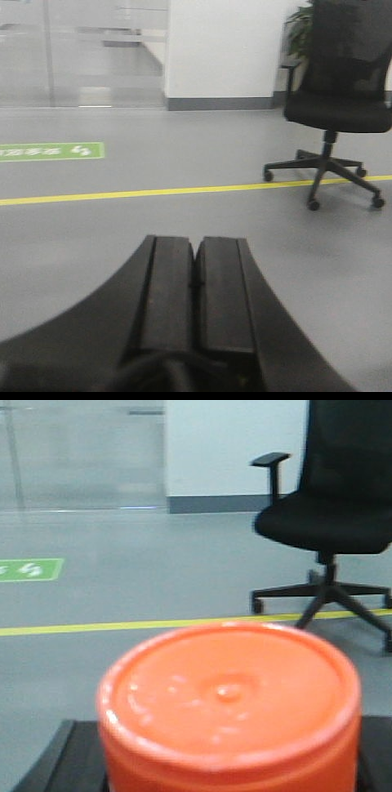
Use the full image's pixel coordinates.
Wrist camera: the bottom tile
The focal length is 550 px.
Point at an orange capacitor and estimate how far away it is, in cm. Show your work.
Location: (230, 734)
Edges: (105, 756), (357, 756)
Apparent span = 357 - 105 = 252 px
Actual span ≈ 4.1 cm
Distance = focal length · actual span / apparent span = 550 · 4.1 / 252 = 8.9 cm
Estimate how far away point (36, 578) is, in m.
2.697
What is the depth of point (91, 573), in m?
2.766
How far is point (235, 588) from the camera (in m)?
2.577
